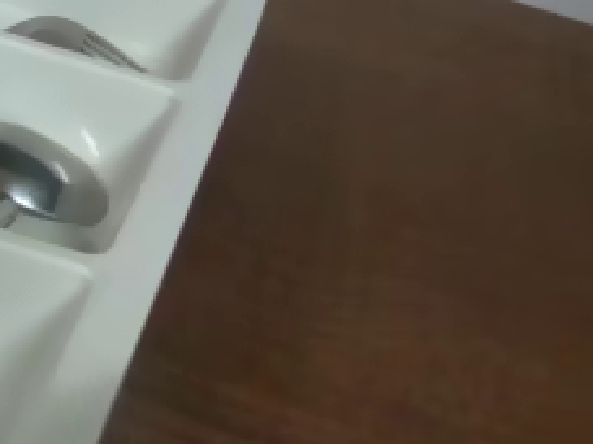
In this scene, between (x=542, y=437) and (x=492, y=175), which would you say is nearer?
(x=542, y=437)

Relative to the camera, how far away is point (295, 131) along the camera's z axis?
1.349 ft

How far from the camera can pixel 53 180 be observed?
32.7 cm

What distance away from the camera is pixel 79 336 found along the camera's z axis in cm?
22.6

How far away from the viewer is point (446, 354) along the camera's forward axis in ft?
1.08

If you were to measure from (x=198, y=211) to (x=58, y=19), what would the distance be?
0.13 m

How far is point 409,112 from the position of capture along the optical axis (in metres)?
0.45

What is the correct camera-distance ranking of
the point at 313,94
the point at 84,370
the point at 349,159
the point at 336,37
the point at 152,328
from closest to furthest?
the point at 84,370 → the point at 152,328 → the point at 349,159 → the point at 313,94 → the point at 336,37

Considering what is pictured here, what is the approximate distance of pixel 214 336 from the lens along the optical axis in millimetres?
304

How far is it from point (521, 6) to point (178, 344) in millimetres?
406

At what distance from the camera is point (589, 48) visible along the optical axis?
0.57 metres

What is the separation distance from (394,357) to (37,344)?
0.13 m

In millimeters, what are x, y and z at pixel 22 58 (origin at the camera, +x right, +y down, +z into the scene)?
(-109, -65, 324)

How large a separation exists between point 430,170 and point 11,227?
0.20 m

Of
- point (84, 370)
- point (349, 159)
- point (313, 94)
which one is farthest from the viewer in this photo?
point (313, 94)

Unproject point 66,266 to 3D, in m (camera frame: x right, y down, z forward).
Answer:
(-0.068, 0.013, 0.244)

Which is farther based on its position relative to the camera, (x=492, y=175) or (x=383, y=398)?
(x=492, y=175)

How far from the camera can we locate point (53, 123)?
336 millimetres

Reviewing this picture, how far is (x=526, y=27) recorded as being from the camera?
0.57 metres

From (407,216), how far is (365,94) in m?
0.10

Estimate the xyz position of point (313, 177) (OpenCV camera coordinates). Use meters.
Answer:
(0.007, -0.021, 0.387)

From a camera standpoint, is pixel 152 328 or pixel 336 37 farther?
pixel 336 37

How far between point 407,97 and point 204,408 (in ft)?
0.79
